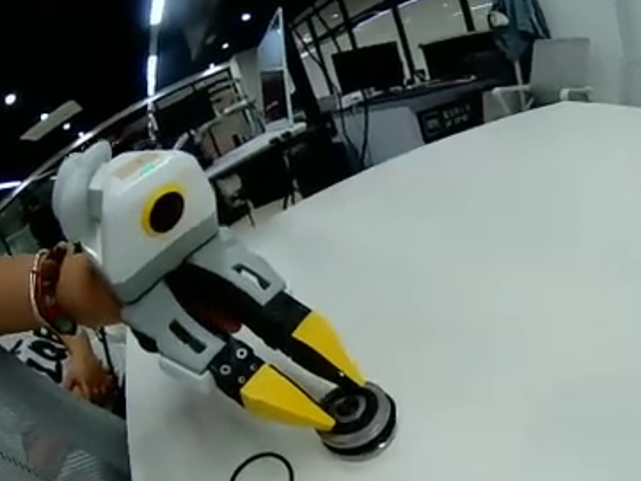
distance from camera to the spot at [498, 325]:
21.5 cm
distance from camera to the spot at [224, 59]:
506.3 cm
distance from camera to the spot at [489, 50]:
220.9 cm
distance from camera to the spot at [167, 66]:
448.8 cm
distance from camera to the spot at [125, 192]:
16.2 cm
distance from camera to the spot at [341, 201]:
56.2 cm
